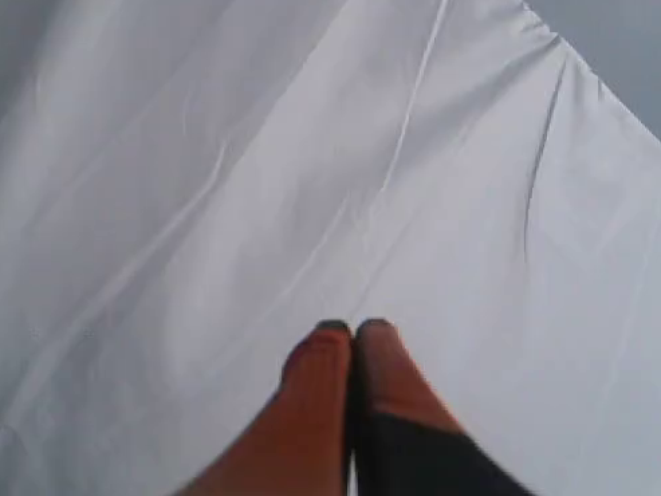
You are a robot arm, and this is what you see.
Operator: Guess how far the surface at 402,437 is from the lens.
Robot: Approximately 80 mm
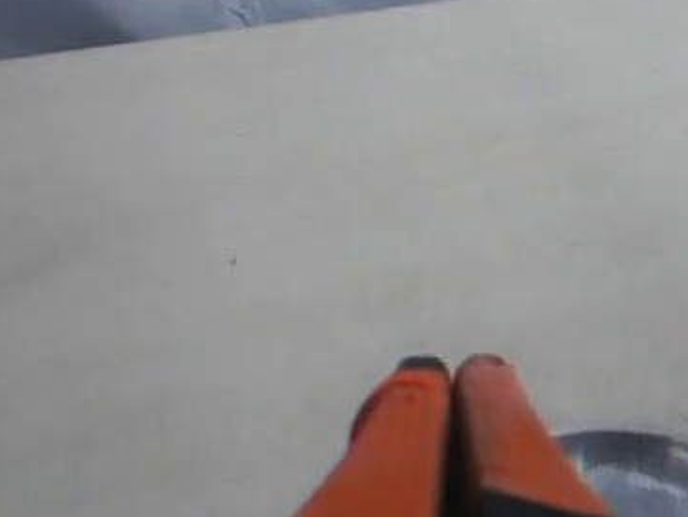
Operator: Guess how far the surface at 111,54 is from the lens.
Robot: Approximately 695 mm
